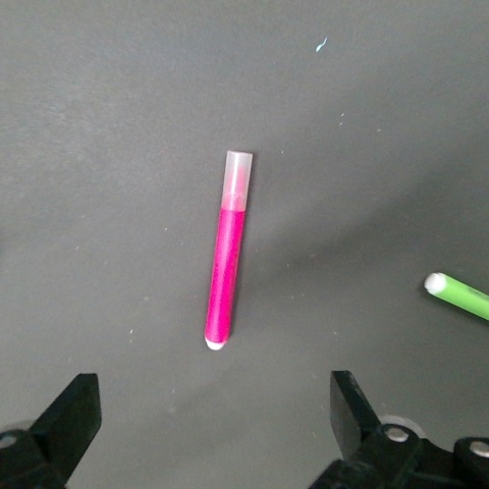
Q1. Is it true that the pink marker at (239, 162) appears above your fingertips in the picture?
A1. yes

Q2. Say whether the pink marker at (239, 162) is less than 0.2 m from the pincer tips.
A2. yes

